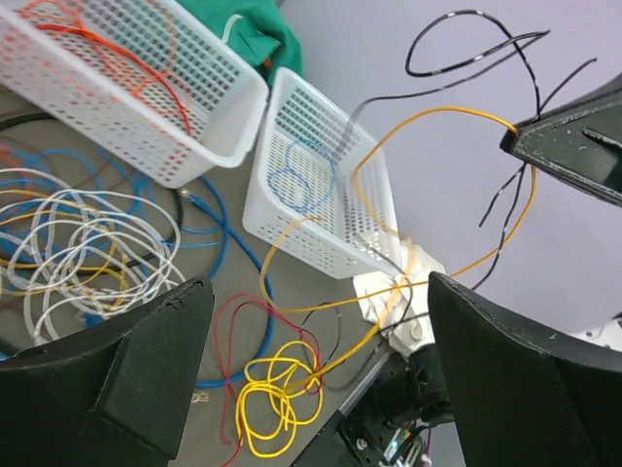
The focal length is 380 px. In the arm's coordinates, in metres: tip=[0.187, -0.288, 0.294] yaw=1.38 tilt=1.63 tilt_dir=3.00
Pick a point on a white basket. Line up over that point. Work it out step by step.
White basket: at (79, 89)
Spot straight below the gripper: (95, 443)
Gap right in the image ≈ -0.152 m
Gap up in the image ≈ 0.261 m
Image right, in the arm's axes = (cos(yaw), sin(yaw)) = (cos(1.38), sin(1.38)) = (0.190, 0.982)
Image up, in the arm's axes = (-sin(yaw), cos(yaw)) = (-0.982, 0.190)
Move = gap right × image right + gap up × image up = -0.152 × (0.190, 0.982) + 0.261 × (-0.982, 0.190) = (-0.285, -0.100) m
Target = tip + move = (0.187, -0.288) + (-0.285, -0.100) = (-0.098, -0.388) m
Length of the move = √((-0.285)² + (-0.100)²) = 0.302 m
Lined up to begin with (within 0.02 m)? 0.302 ≥ 0.02, so no
